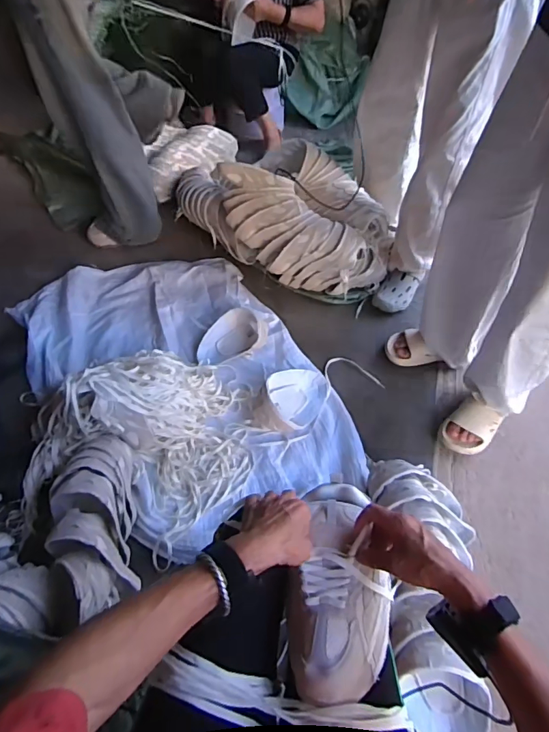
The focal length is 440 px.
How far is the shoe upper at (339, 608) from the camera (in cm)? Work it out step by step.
Edges: (338, 484), (338, 704)
Actual size ≈ 26.9 cm
Apparent size = 704 − 484 = 220 px
Depth = focal length × actual size ÷ apparent size = 440 × 26.9 ÷ 220 = 53.8 cm
